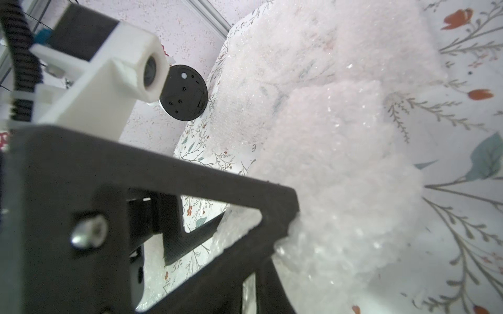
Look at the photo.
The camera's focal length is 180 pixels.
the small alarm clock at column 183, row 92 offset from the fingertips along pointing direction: 36.3 centimetres.
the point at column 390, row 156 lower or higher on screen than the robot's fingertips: Higher.
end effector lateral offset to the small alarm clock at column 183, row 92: Left by 15.8 centimetres.
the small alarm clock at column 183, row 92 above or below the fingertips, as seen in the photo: Above.
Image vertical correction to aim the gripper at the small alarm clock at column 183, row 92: Up.
